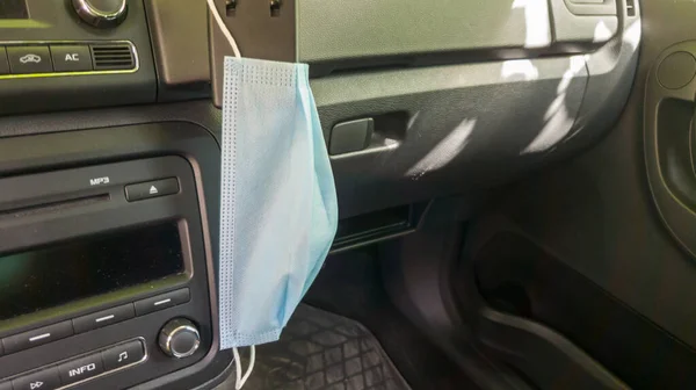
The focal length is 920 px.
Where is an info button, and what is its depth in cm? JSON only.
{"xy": [80, 369], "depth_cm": 60.8}
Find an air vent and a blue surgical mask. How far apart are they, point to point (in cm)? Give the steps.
Air vent: at (113, 57), depth ~ 53.4 cm
Blue surgical mask: at (269, 199), depth ~ 57.0 cm
Gap across the image ~ 12.0 cm
Depth gap = 57.0 - 53.4 = 3.6 cm
Straight-line distance = sqrt(gap across the image**2 + depth gap**2) = sqrt(12.0**2 + 3.6**2) = 12.5 cm
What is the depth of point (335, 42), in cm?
60.6
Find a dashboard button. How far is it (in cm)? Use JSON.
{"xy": [103, 318], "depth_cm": 60.8}
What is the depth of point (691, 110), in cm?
75.4
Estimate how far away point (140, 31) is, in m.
0.538
